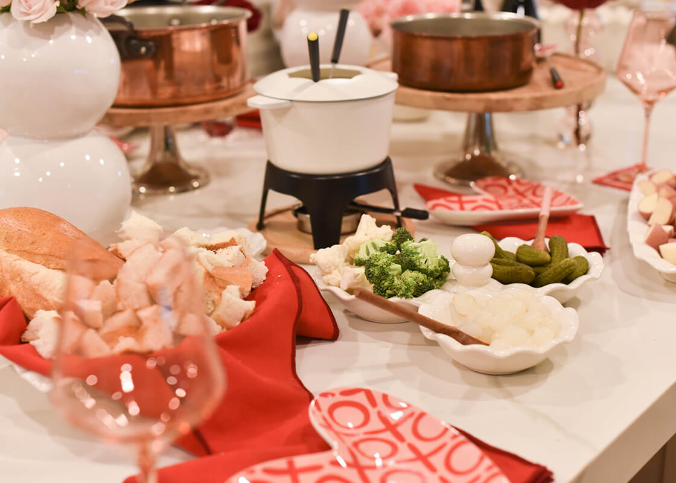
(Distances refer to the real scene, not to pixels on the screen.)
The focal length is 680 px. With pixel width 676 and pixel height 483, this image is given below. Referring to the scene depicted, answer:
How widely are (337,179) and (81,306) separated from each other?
0.61 metres

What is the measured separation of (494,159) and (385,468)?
1.09 metres

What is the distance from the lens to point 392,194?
1.19 m

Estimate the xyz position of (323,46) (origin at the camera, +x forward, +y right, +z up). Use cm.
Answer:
(160, -3, 46)

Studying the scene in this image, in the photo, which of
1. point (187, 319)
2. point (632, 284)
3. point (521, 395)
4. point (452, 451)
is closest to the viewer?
point (187, 319)

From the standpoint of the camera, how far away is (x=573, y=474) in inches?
25.7

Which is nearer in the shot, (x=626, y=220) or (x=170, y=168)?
(x=626, y=220)

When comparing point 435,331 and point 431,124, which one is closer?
point 435,331

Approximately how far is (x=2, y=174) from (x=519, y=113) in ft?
5.44

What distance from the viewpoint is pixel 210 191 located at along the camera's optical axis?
152 cm

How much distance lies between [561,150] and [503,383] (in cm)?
114

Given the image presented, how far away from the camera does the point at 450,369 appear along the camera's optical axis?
828mm

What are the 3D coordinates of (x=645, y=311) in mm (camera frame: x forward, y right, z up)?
(967, 436, -100)

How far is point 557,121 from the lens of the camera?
83.0 inches

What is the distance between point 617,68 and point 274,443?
1.13m

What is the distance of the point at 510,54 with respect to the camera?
1.34 meters

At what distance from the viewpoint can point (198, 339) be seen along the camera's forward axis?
0.52 metres

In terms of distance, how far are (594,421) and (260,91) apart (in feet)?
2.23

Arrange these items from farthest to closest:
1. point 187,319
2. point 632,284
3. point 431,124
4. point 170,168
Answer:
point 431,124
point 170,168
point 632,284
point 187,319

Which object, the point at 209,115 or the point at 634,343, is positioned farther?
the point at 209,115

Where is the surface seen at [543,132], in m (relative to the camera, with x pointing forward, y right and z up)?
(1.98, 0.60, 0.32)

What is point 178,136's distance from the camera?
196 centimetres

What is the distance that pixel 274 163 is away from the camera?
3.78 feet
